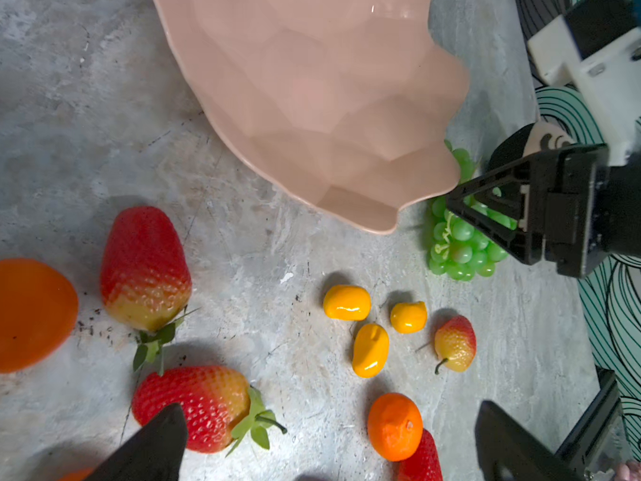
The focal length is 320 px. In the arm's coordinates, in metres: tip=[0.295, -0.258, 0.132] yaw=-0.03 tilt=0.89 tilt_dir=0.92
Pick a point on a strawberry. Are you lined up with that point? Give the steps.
Strawberry: at (194, 407)
Spot straight below the gripper: (226, 366)
Offset right in the image ≈ -0.018 m
Offset up in the image ≈ -0.017 m
Image right, in the arm's axes = (cos(yaw), sin(yaw)) = (cos(-0.03), sin(-0.03)) = (1.000, -0.030)
Image up, in the arm's axes = (-sin(yaw), cos(yaw)) = (0.030, 1.000)
Move = offset right · image right + offset up · image up = -0.018 · (1.000, -0.030) + (-0.017) · (0.030, 1.000) = (-0.019, -0.016) m
Target = tip + move = (0.295, -0.258) + (-0.019, -0.016) = (0.276, -0.274) m
Length of the move = √((-0.019)² + (-0.016)²) = 0.025 m
Lined up (within 0.02 m)? 0.025 ≥ 0.02, so no
